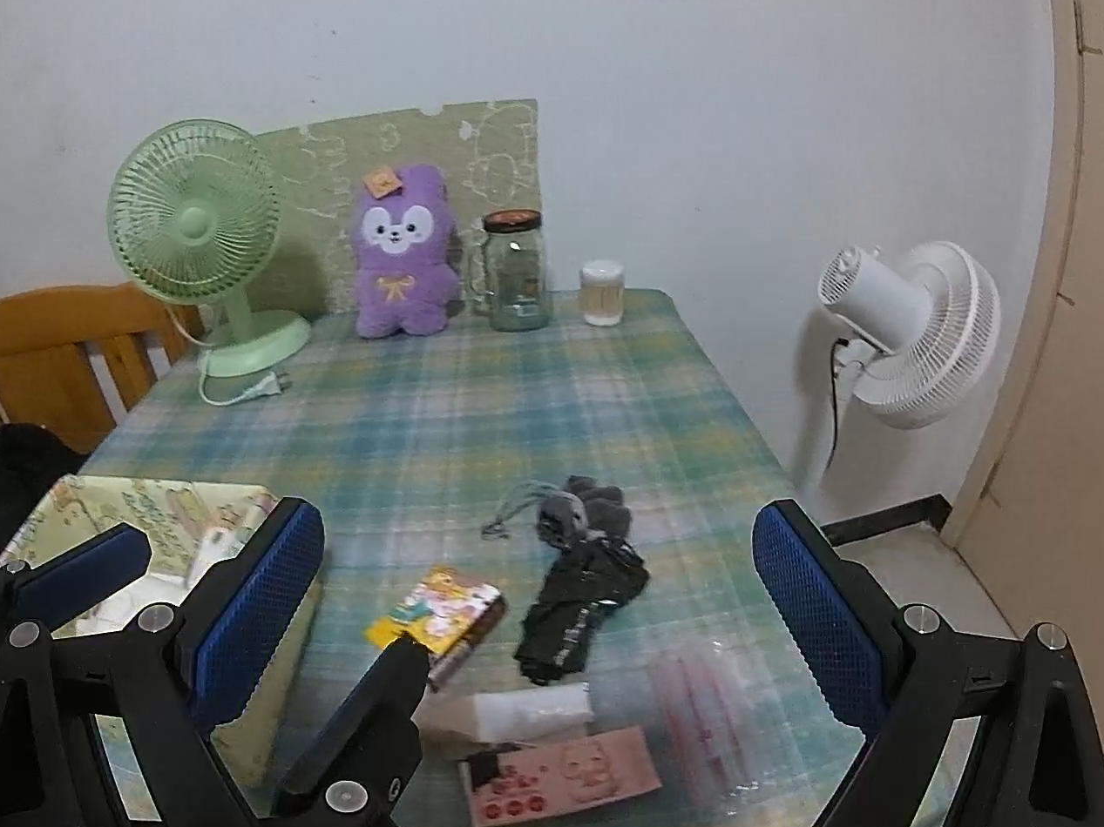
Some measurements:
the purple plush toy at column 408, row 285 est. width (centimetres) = 11.6
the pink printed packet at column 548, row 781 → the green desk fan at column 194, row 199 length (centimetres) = 59.6
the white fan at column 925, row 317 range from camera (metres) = 0.602
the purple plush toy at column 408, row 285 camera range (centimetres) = 64.6
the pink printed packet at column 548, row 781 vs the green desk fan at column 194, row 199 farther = green desk fan
